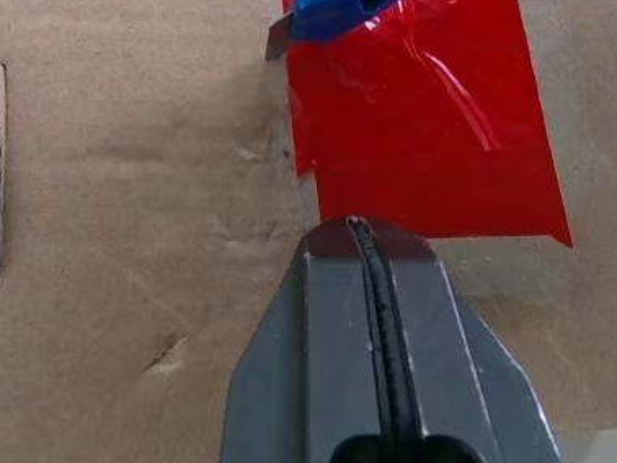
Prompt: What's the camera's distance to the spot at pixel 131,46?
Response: About 10.3 centimetres.

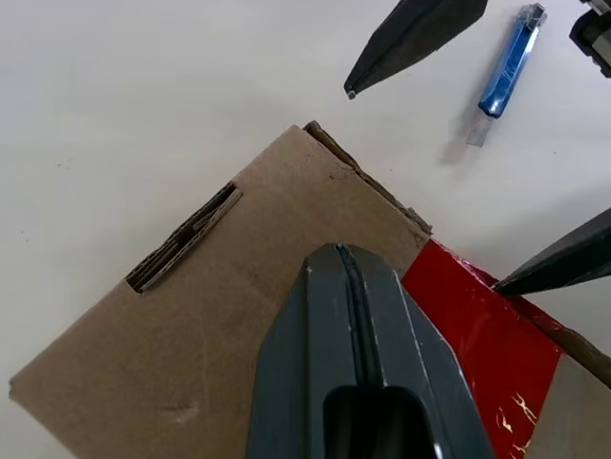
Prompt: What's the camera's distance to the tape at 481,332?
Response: About 10.6 centimetres.

